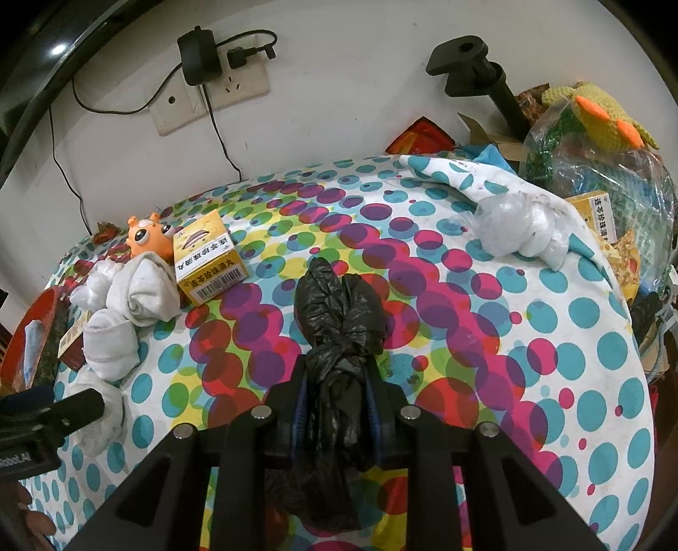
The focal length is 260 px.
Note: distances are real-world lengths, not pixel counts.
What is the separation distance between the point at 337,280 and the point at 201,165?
316mm

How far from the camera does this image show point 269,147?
0.300 meters

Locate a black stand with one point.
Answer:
(475, 72)

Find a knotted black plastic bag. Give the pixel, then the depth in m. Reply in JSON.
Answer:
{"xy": [339, 314], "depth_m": 0.123}

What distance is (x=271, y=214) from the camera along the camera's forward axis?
0.252 metres

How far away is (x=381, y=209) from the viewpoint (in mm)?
221

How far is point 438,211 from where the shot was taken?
0.207 m

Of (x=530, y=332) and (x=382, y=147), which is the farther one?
(x=382, y=147)

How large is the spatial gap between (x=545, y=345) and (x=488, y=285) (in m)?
0.055

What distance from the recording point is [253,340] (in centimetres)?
15.5

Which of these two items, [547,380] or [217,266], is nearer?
[547,380]

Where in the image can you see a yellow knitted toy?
[602,115]

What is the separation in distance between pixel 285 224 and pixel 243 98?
18.8 cm

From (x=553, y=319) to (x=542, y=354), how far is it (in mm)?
29

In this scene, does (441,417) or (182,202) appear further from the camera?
(182,202)

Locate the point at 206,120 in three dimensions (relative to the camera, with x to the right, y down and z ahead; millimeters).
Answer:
(-169, -228, 257)

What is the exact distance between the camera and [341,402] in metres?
0.092

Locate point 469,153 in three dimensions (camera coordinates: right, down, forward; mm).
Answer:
(169, -175, 261)

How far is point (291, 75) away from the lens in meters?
0.228

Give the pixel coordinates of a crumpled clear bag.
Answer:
(517, 229)

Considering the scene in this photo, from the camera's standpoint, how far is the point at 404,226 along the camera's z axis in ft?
0.661
